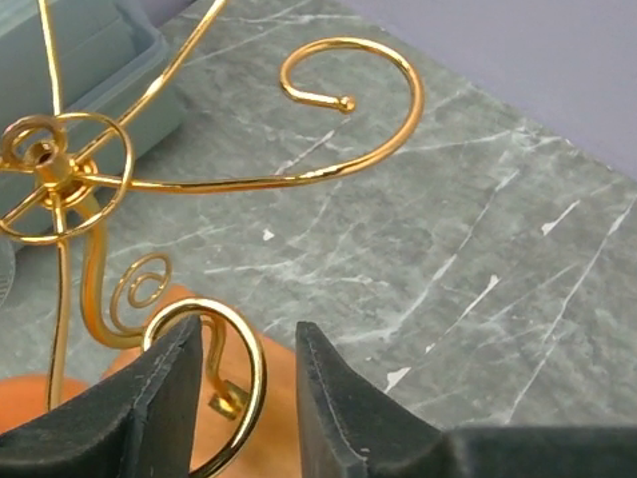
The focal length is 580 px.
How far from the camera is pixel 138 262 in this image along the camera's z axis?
51.6 centimetres

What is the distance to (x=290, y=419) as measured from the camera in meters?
0.448

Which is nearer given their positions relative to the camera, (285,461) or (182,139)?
(285,461)

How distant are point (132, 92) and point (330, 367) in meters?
0.479

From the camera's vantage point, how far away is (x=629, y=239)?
20.55 inches

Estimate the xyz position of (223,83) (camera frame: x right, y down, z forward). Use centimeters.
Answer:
(-10.9, -17.6, 65.5)

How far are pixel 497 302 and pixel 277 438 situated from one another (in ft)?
0.713

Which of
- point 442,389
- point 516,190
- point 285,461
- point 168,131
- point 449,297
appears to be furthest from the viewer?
point 168,131

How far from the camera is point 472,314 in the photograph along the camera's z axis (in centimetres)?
49.9

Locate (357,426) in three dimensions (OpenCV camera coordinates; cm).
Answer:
(0.5, 2.6, 8.0)

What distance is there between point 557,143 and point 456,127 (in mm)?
95

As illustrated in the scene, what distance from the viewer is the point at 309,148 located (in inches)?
23.59

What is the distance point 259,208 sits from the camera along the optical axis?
569 millimetres

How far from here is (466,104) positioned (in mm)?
610

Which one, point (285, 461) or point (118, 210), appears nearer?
point (285, 461)

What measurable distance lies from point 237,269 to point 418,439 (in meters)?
0.470

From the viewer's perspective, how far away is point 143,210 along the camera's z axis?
579 millimetres

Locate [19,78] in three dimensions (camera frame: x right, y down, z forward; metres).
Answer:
(-0.245, -0.132, 0.457)

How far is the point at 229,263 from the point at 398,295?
6.24 inches

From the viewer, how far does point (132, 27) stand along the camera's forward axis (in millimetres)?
511

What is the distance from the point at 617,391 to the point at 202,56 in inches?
21.32

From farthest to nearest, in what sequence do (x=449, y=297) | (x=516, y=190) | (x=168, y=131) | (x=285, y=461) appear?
1. (x=168, y=131)
2. (x=516, y=190)
3. (x=449, y=297)
4. (x=285, y=461)
